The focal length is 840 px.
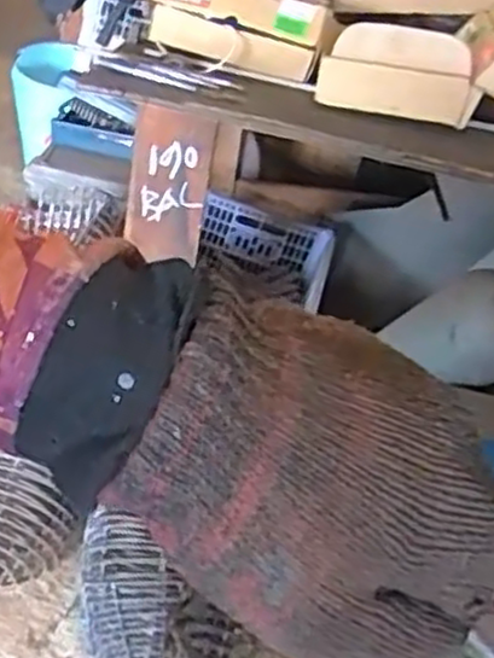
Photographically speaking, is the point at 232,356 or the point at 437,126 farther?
the point at 437,126

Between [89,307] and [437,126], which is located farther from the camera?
[437,126]

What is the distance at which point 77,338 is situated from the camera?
234mm

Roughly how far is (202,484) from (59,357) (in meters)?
0.051

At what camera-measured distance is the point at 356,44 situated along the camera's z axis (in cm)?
117.0

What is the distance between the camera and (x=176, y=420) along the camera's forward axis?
222 mm

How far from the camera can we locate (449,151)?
116.5 cm

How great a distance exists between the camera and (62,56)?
2.105 metres

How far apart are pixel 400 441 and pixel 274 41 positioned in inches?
42.21

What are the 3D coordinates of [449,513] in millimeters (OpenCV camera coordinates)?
(51, 46, 237)

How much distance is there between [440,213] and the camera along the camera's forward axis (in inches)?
71.32

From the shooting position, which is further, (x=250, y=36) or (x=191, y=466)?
(x=250, y=36)

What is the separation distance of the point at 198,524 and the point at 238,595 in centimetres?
2.2

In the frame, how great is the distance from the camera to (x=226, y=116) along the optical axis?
1147mm

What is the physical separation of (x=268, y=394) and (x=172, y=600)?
3.548ft

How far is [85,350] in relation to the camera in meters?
0.234

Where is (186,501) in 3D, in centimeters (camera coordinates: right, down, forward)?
(-1.7, 4.4, 23.1)

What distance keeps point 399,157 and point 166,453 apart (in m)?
0.974

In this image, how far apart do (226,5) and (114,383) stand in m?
1.084

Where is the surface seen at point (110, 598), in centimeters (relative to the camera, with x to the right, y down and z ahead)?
(-20.6, 38.8, 129.1)

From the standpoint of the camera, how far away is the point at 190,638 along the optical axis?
1.280m
